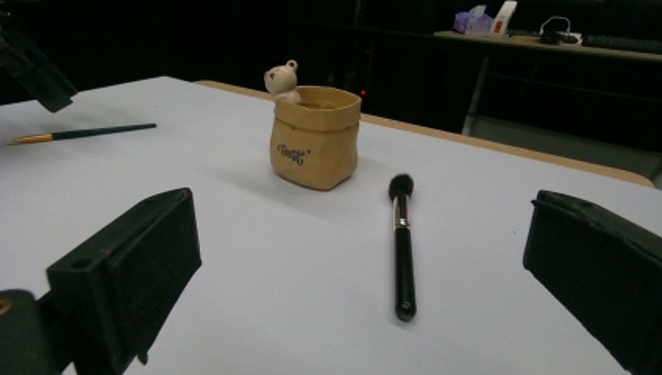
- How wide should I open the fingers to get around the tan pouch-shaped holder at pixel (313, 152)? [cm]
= 7.7
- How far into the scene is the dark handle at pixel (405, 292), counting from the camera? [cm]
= 19.3
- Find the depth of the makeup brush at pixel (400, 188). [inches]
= 11.4
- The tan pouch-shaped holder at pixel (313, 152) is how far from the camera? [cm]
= 29.1
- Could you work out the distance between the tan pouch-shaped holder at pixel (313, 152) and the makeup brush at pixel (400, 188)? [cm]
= 8.1
